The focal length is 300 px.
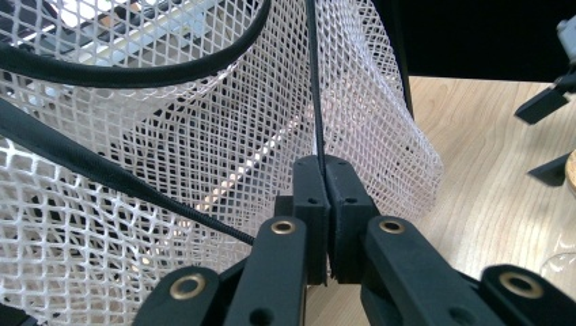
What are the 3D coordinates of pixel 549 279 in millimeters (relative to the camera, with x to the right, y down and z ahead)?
(212, 94, 237)

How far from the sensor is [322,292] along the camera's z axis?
0.29 m

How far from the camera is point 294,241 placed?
2.77 inches

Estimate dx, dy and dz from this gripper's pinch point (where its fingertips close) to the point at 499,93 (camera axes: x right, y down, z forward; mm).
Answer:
(282, -104, 290)

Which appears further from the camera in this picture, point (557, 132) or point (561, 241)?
point (557, 132)

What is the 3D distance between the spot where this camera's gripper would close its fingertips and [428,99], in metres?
0.40

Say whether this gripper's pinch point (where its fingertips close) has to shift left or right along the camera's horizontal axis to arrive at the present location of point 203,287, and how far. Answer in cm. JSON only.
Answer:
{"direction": "left", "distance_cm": 2.7}

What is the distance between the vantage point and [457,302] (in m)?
0.05

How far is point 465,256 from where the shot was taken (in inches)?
10.69

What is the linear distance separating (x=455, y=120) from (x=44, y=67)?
1.404 ft

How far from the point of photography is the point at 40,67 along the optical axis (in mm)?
105

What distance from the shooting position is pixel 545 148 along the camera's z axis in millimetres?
320

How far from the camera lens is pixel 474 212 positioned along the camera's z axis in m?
0.30

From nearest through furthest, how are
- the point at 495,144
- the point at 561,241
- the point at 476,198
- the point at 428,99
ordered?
1. the point at 561,241
2. the point at 476,198
3. the point at 495,144
4. the point at 428,99

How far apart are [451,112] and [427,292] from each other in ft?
1.38

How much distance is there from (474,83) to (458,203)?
225mm

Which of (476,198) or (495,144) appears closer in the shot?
(476,198)

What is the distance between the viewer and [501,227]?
0.912 ft

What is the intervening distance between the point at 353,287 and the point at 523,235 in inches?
6.37

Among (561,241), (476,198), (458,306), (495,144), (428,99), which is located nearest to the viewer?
(458,306)

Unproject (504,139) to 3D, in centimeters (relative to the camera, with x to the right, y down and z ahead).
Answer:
(25.6, -2.9, 34.6)

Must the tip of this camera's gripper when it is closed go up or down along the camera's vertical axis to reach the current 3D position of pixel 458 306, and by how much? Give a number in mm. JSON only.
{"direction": "down", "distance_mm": 17}

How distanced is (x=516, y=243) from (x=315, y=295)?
0.19 meters

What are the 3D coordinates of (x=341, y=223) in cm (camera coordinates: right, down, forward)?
(1.5, 1.7, 8.2)

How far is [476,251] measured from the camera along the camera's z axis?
0.27 meters

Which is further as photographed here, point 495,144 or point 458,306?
point 495,144

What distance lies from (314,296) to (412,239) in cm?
25.2
